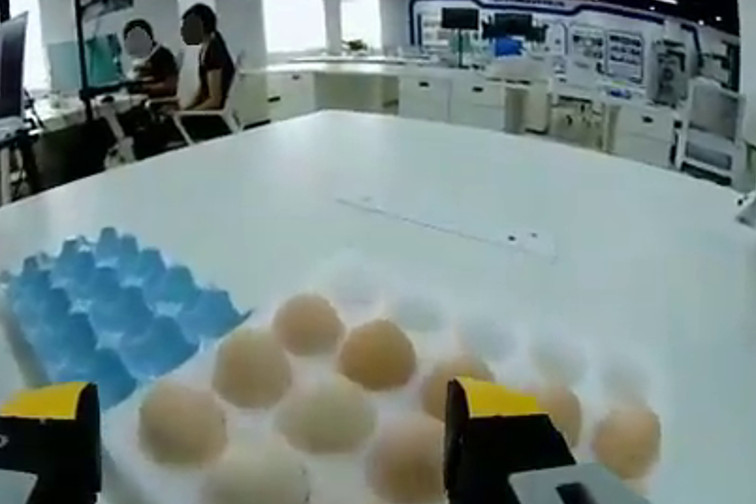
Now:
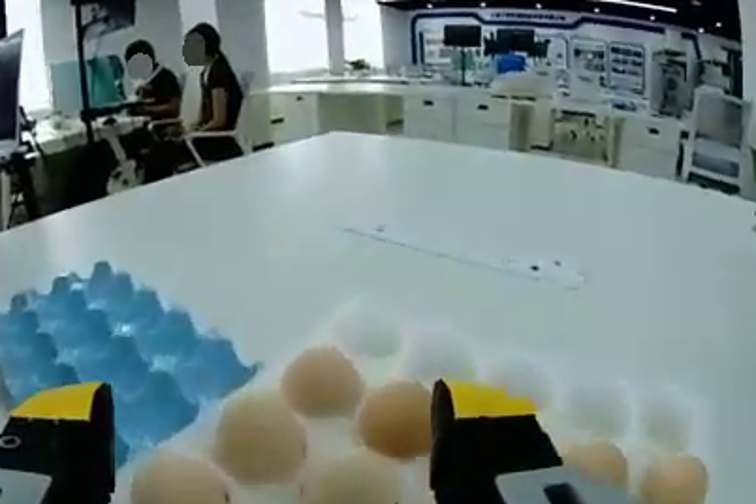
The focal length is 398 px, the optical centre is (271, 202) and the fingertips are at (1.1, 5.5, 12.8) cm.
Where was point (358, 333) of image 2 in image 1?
[342, 287]
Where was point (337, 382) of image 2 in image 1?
[321, 325]
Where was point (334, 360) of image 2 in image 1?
[319, 306]
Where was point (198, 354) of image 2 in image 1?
[198, 303]
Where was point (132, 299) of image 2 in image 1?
[137, 258]
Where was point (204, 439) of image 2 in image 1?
[202, 371]
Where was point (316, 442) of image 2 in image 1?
[301, 374]
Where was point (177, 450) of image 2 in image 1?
[179, 381]
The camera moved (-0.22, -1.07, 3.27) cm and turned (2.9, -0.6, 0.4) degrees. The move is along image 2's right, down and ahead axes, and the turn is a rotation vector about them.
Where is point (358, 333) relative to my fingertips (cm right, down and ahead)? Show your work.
In image 1: (342, 287)
Lens distortion: too large to triangulate
Depth ≈ 25.2 cm
Right of the camera ≈ 5.8 cm
Down from the camera ≈ 8.8 cm
From the fingertips = (right, down, depth) - fingertips = (5.8, 8.8, 25.2) - (1.1, 5.5, 12.8) = (4.7, 3.3, 12.4) cm
Is that point where the fingertips would close? no
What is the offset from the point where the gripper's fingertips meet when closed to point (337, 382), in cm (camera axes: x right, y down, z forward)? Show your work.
In image 1: (321, 325)
Lens distortion: too large to triangulate
Depth ≈ 19.1 cm
Right of the camera ≈ 3.4 cm
Down from the camera ≈ 9.4 cm
From the fingertips = (right, down, depth) - fingertips = (3.4, 9.4, 19.1) - (1.1, 5.5, 12.8) = (2.3, 3.9, 6.3) cm
Is that point where the fingertips would close? no
